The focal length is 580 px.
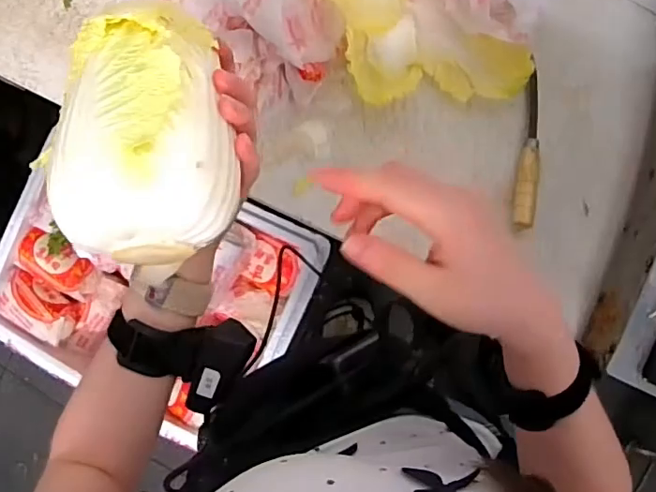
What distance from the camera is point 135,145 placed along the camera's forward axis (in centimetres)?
25.6

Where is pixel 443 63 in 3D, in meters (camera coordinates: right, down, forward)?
(0.136, -0.197, 0.616)

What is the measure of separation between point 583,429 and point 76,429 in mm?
339

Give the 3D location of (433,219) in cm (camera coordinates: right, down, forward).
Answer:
(5.4, -1.2, 28.9)

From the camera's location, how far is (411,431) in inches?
16.72

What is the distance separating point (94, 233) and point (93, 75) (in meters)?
0.08

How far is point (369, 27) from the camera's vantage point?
569 mm

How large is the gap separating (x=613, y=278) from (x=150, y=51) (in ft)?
1.78

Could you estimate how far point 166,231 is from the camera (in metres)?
0.28

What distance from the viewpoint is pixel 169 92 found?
0.27 m

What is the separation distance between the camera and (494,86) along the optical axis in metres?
0.60

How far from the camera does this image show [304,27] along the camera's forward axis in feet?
1.84

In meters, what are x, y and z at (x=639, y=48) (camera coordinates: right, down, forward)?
(0.413, -0.223, 0.628)

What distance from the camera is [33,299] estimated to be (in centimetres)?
101.0

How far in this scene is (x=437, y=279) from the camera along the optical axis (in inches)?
11.57
